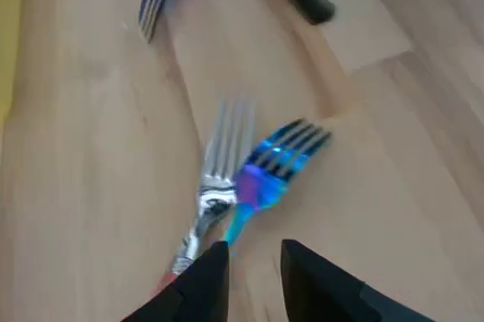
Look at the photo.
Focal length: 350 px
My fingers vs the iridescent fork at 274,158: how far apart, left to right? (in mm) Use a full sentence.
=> The left-right offset of the iridescent fork at 274,158 with respect to the end effector is 12 millimetres to the right.
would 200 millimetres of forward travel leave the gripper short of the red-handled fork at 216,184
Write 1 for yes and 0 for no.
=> 0
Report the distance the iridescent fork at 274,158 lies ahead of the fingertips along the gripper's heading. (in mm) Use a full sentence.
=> The fingertips would draw level with the iridescent fork at 274,158 after a forward move of 66 millimetres.
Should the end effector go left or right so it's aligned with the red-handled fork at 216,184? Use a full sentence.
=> To line up with the red-handled fork at 216,184, the gripper must shift left.
